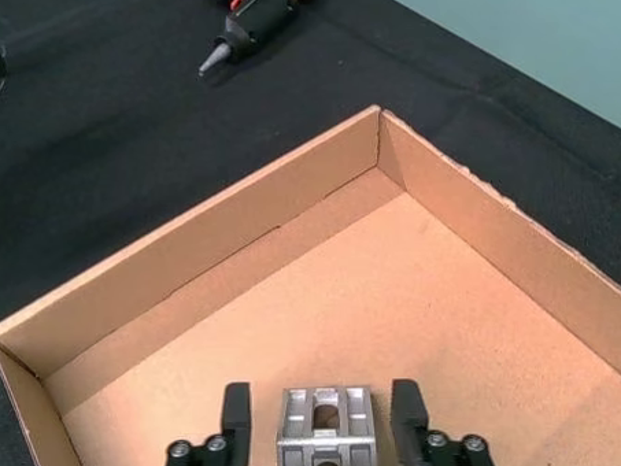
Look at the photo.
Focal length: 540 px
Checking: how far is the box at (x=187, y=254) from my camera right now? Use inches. It's roughly 9.6 inches from the lens.
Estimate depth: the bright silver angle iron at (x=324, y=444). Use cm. 18.5 centimetres.
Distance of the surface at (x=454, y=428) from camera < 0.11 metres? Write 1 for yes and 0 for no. 0
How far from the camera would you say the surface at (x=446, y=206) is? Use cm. Roughly 26.5 centimetres.
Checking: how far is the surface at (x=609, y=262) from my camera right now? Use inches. The camera is 10.2 inches from the surface at (x=609, y=262).
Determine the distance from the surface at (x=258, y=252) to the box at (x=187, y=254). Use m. Just about 0.038 metres.
